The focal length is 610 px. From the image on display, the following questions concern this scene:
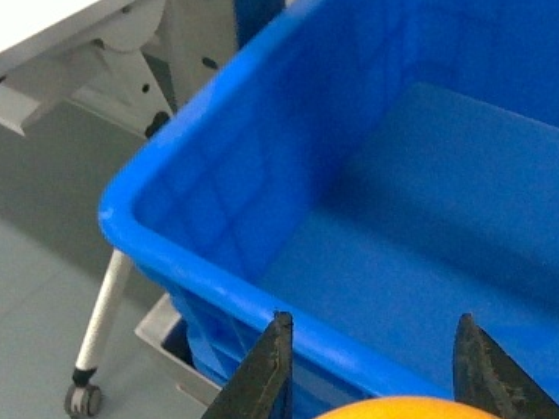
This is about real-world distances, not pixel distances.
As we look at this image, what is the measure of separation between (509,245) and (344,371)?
246 millimetres

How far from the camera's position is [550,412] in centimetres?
7.3

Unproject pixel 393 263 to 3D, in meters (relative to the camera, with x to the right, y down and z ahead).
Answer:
(0.078, 0.038, 0.414)

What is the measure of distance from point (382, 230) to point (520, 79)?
159 millimetres

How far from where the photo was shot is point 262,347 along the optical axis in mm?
88

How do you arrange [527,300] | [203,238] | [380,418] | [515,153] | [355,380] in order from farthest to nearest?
1. [515,153]
2. [527,300]
3. [203,238]
4. [355,380]
5. [380,418]

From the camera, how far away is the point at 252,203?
1.200ft

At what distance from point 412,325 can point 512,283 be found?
0.245 ft

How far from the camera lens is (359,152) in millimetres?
468

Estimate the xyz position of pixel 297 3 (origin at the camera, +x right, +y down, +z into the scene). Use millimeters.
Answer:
(10, -118, 344)

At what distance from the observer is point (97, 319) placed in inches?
43.06

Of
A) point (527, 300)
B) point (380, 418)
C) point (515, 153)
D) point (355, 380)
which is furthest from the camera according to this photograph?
point (515, 153)

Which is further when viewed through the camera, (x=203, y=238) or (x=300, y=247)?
(x=300, y=247)

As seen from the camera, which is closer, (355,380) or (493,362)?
(493,362)

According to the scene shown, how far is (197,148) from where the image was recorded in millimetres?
299

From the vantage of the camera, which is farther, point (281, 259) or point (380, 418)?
point (281, 259)

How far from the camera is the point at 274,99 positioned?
1.118ft

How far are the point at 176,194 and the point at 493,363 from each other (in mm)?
232

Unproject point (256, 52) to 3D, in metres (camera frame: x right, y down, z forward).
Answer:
(-0.012, -0.084, 0.322)

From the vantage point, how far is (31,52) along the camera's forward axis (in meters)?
0.741

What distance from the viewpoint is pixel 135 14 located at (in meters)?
0.879

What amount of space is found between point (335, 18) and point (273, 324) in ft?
0.991
